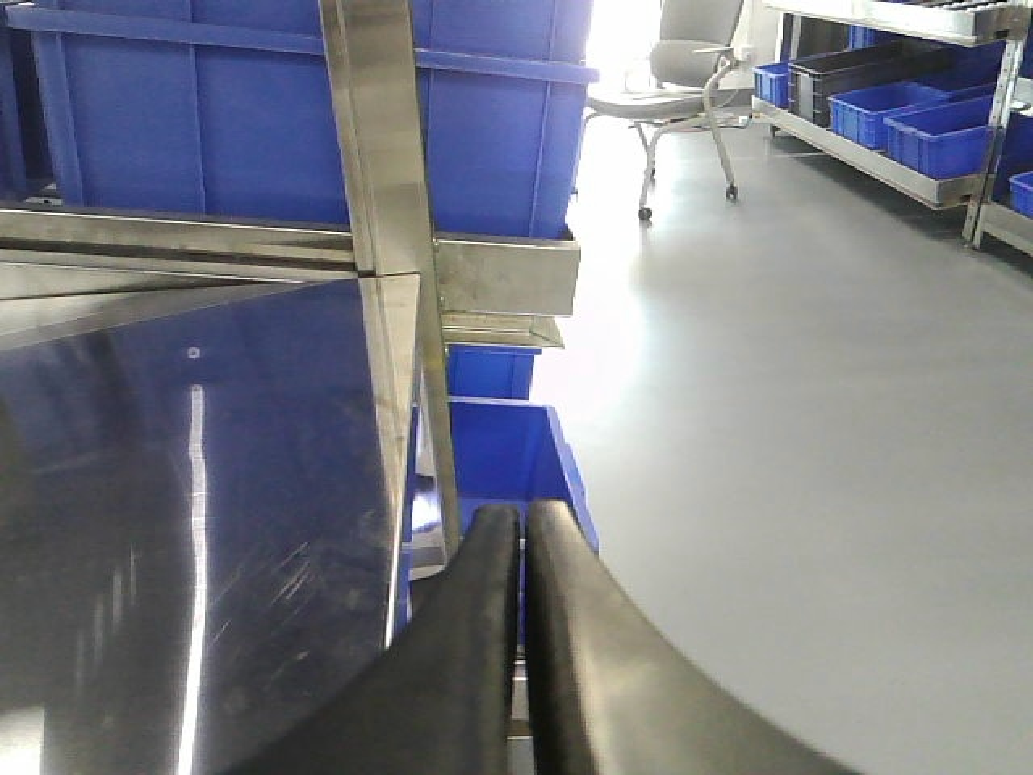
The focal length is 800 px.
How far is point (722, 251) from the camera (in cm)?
300.6
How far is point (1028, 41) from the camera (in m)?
2.58
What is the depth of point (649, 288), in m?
2.71
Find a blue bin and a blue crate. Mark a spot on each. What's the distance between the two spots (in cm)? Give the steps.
Blue bin: at (941, 141), depth ≈ 284.4 cm
Blue crate: at (862, 112), depth ≈ 330.7 cm
Offset in the image plane ≈ 25.9 cm
Depth offset = 330.7 − 284.4 = 46.3 cm
Total distance = √(offset in the image plane² + depth offset²) = √(25.9² + 46.3²) = 53.1 cm
